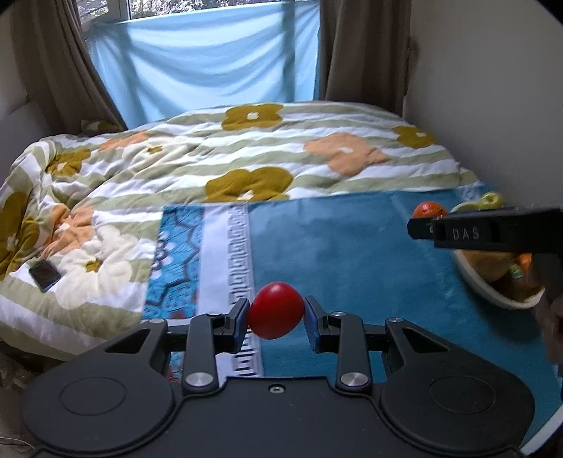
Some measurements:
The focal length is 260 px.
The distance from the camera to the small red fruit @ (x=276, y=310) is 13.3 cm.
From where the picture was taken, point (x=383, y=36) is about 101.1 cm away.
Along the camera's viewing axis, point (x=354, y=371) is 6.5 cm out.
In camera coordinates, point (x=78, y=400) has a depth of 4.1 cm.
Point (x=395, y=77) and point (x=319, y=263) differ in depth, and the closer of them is point (x=319, y=263).
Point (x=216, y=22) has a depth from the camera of 99.9 cm.
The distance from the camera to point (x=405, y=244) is 32.9 cm.
